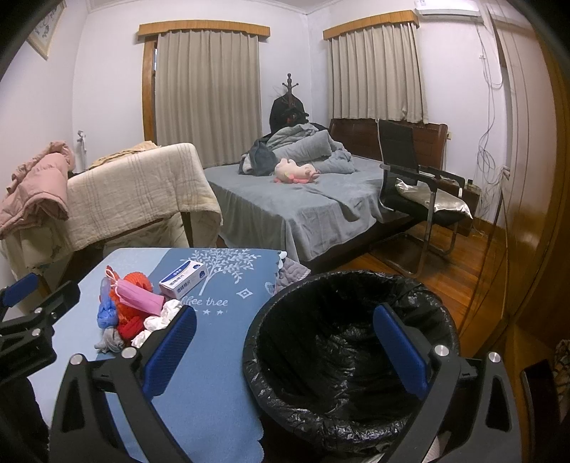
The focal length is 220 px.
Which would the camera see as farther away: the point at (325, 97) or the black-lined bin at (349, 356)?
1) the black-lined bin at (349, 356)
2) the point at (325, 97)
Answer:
2
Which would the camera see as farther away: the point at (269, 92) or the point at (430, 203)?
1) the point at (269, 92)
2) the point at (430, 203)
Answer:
1
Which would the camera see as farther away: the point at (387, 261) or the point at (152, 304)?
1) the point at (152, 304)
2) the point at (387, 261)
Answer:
2
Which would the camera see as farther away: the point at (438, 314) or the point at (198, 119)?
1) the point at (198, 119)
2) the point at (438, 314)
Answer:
1
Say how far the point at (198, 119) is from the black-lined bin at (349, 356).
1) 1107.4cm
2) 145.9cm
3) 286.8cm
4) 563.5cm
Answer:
3
